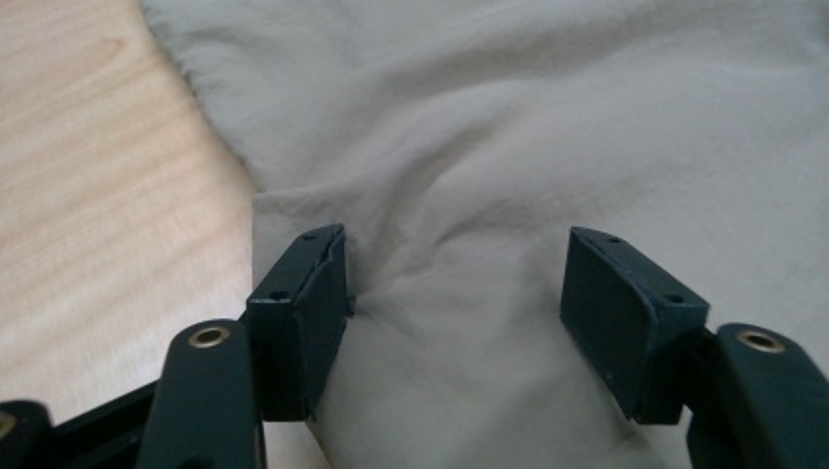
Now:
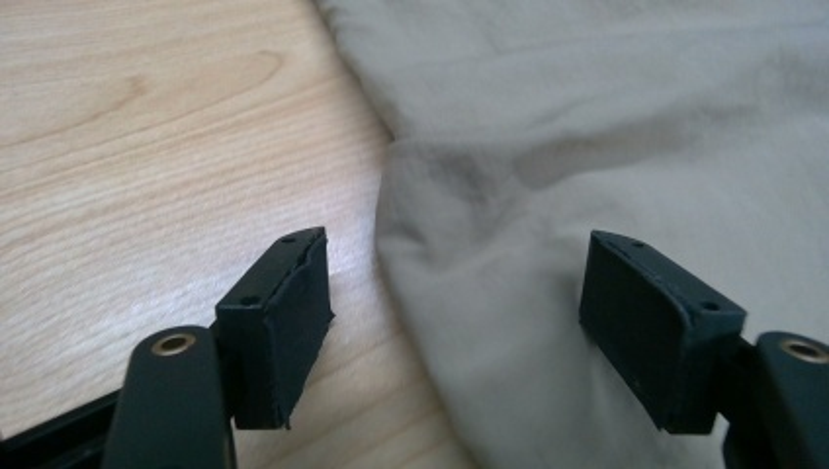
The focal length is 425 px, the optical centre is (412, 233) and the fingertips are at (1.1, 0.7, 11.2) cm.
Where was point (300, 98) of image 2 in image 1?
[133, 80]
